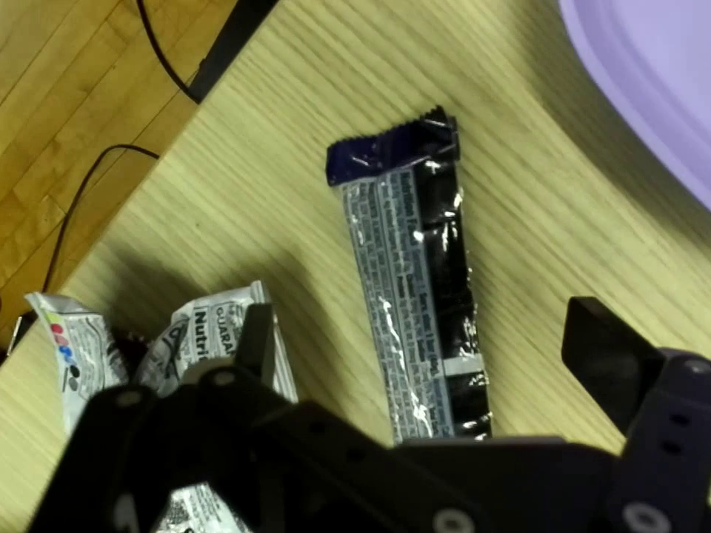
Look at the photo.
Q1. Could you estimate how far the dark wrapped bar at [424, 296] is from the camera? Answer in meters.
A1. Looks like 0.188 meters.

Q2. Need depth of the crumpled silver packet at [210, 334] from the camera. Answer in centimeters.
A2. Approximately 19.0 centimeters.

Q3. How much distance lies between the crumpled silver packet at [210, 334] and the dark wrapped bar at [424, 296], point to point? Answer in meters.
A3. ~0.076 meters

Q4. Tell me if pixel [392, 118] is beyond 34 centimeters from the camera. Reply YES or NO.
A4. NO

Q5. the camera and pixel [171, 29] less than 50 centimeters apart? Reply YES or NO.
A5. NO

